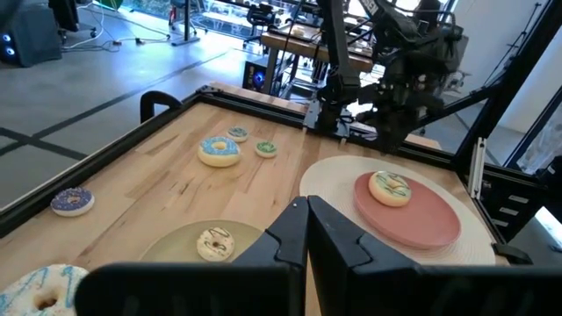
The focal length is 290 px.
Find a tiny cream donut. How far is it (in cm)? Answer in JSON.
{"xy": [215, 241], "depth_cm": 38.0}
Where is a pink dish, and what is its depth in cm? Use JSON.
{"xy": [420, 224], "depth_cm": 51.3}
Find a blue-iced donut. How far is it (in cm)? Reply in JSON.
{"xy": [73, 201], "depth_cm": 39.6}
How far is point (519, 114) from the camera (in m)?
3.64
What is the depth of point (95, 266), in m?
0.34
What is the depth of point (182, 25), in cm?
496.4
